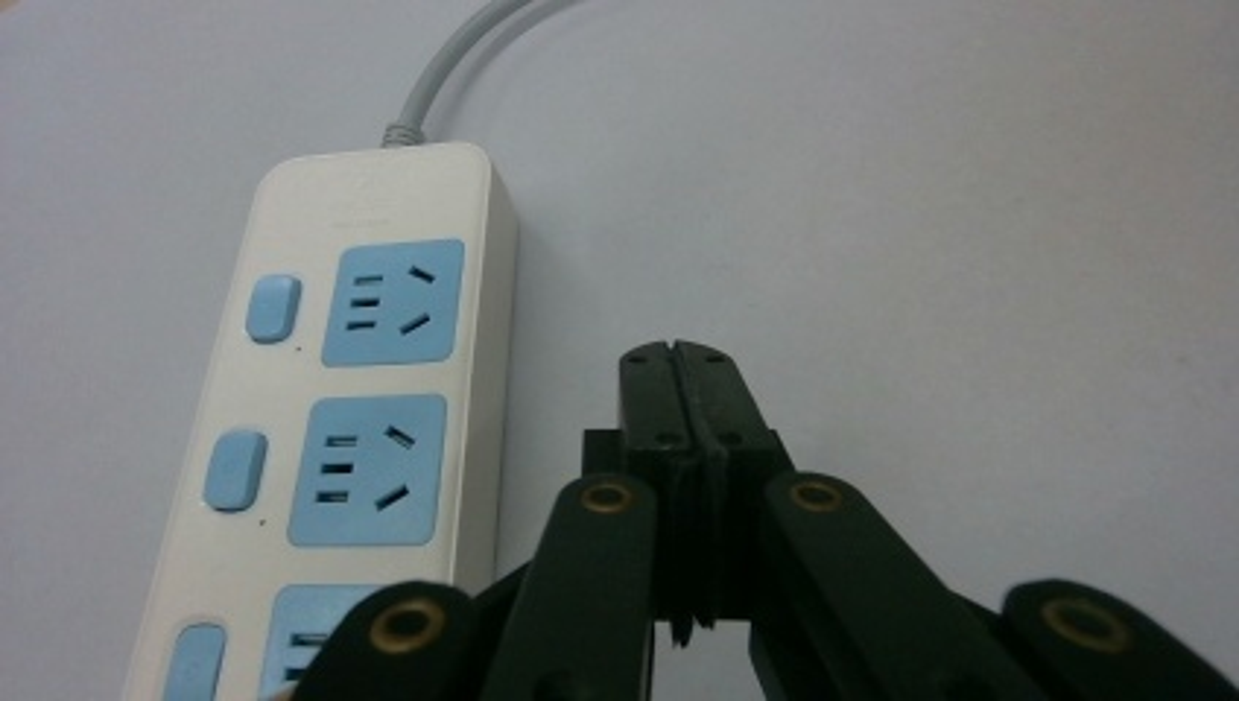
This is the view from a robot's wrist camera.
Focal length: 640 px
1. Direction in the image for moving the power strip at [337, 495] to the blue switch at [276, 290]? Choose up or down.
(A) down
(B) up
B
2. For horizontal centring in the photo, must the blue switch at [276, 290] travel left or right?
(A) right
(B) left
A
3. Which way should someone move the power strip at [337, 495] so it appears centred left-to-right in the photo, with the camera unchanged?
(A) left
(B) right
B
